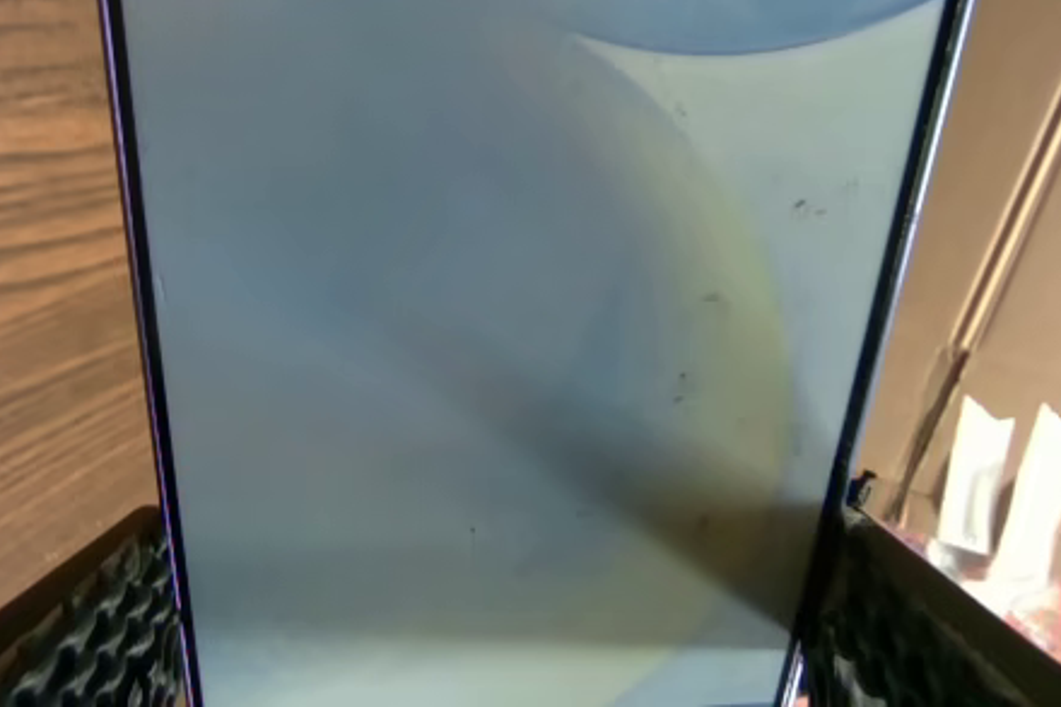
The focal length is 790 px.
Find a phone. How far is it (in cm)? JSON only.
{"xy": [534, 76], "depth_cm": 6.8}
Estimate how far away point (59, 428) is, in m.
0.213
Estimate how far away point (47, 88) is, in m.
0.180
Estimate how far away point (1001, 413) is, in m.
0.807
